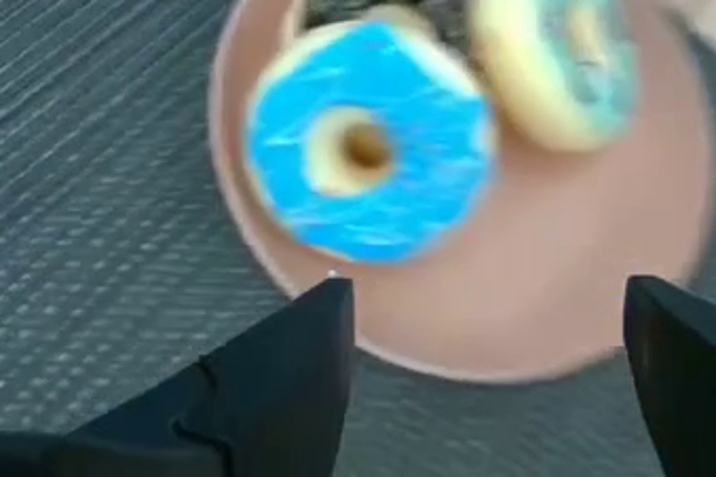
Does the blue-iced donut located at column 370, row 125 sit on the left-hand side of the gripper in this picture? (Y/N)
Y.
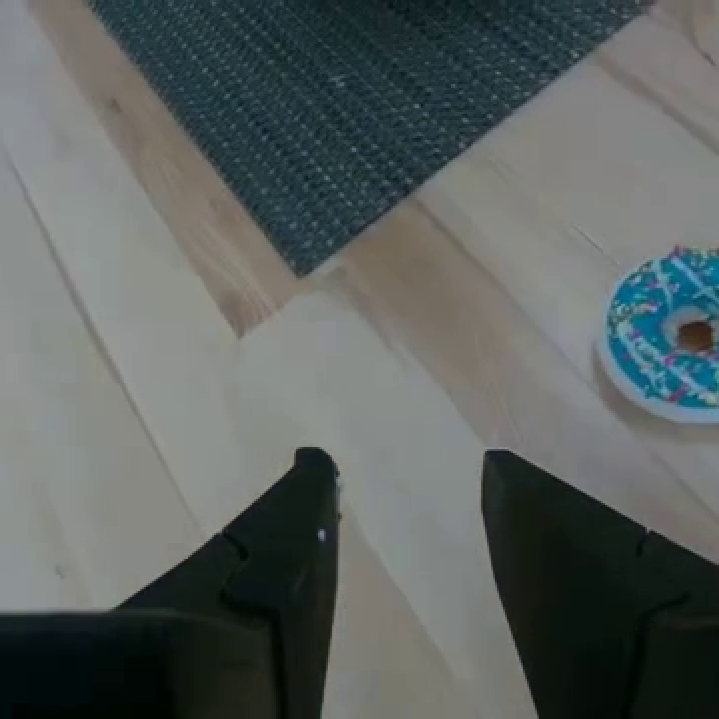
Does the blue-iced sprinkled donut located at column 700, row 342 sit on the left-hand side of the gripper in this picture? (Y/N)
N.
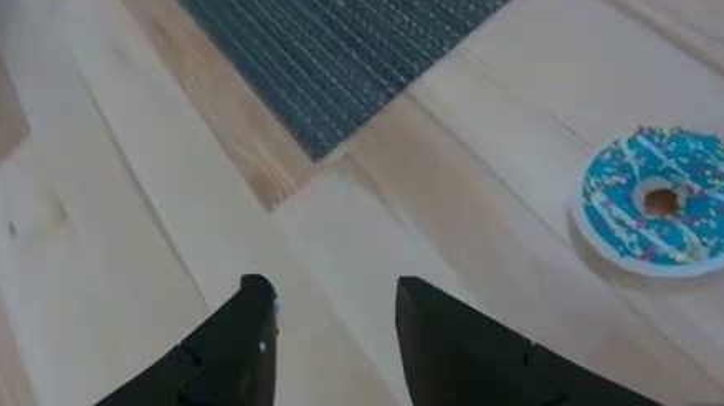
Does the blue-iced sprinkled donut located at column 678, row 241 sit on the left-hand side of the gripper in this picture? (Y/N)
N.
